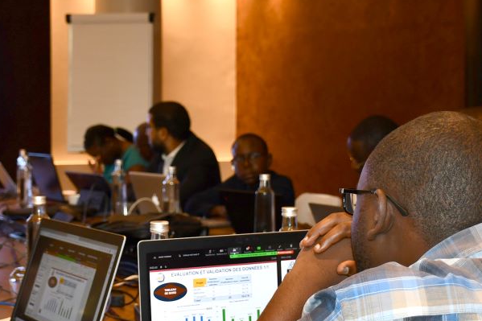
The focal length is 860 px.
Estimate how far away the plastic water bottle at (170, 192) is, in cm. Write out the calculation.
Endpoints: (169, 165), (171, 213)
Actual size ≈ 23.0 cm
Size in the image = √((171 − 169)² + (213 − 165)²) = 48 px
Distance from the camera = focal length × actual size ÷ size in the image = 860 × 23.0 ÷ 48 = 412.1 cm
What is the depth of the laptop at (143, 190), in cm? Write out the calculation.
Endpoints: (145, 172), (145, 214)
Actual size ≈ 22.6 cm
Size in the image = 214 − 172 = 42 px
Distance from the camera = focal length × actual size ÷ size in the image = 860 × 22.6 ÷ 42 = 462.8 cm
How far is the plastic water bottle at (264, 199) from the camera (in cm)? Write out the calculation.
Endpoints: (265, 173), (264, 232)
Actual size ≈ 22.5 cm
Size in the image = √((265 − 264)² + (232 − 173)²) = 59 px
Distance from the camera = focal length × actual size ÷ size in the image = 860 × 22.5 ÷ 59 = 328.0 cm
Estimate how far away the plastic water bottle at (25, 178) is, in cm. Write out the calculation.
Endpoints: (22, 149), (25, 208)
Actual size ≈ 37.7 cm
Size in the image = √((25 − 22)² + (208 − 149)²) = 59 px
Distance from the camera = focal length × actual size ÷ size in the image = 860 × 37.7 ÷ 59 = 549.5 cm
